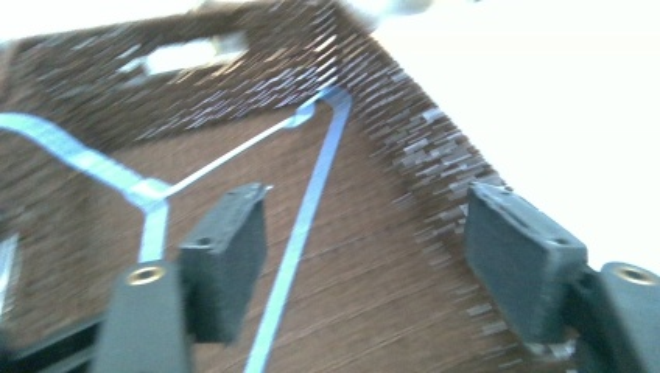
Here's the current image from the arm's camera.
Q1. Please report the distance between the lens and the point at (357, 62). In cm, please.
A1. 31.0 centimeters

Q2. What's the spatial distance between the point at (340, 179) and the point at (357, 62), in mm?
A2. 108 millimeters

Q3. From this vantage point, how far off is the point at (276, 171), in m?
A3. 0.317 meters

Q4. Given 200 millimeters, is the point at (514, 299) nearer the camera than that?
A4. yes

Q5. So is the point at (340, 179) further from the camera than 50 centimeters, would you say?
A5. no

